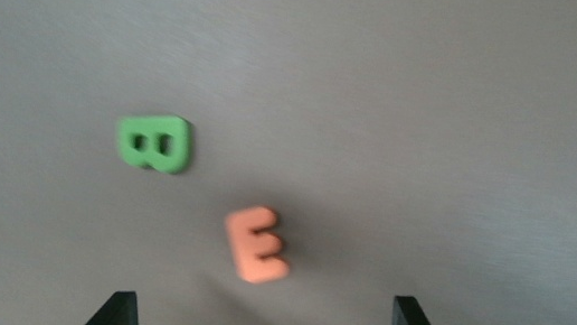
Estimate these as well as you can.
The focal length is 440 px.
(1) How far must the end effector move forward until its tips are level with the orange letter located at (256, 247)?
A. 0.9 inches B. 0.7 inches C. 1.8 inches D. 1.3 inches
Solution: D
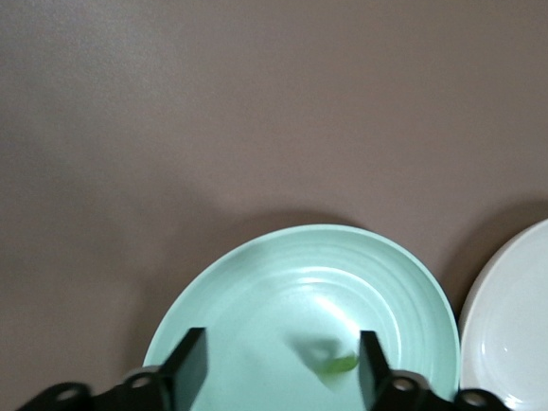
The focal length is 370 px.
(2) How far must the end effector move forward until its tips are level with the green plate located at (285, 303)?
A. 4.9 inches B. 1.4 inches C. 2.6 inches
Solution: C
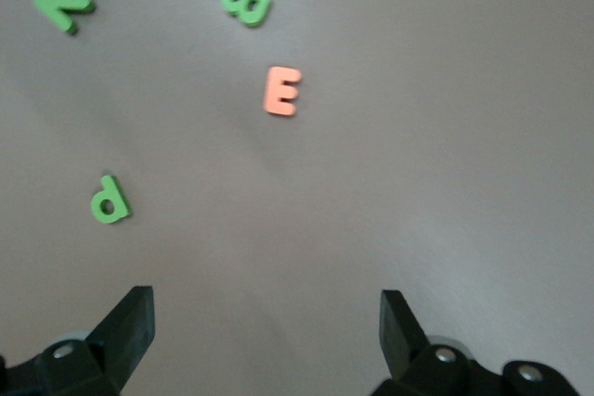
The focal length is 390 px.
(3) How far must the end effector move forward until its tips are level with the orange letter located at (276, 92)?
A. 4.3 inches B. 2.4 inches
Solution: A
